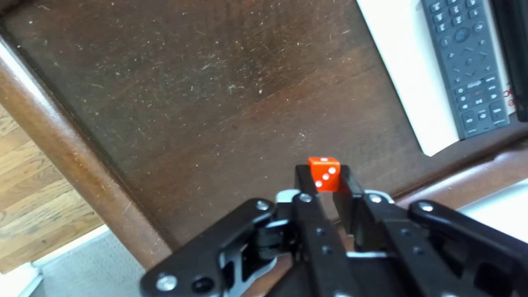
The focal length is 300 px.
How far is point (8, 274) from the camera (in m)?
1.199
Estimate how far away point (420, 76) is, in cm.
30.8
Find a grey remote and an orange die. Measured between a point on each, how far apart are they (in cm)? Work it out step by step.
Grey remote: pixel (465, 69), depth ≈ 28.5 cm
Orange die: pixel (325, 175), depth ≈ 16.0 cm
Difference in the image plane ≈ 18.0 cm
Depth difference = 28.5 - 16.0 = 12.5 cm
Straight-line distance = √(difference in the image plane² + depth difference²) = √(18.0² + 12.5²) = 21.9 cm
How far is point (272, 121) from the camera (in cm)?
32.7
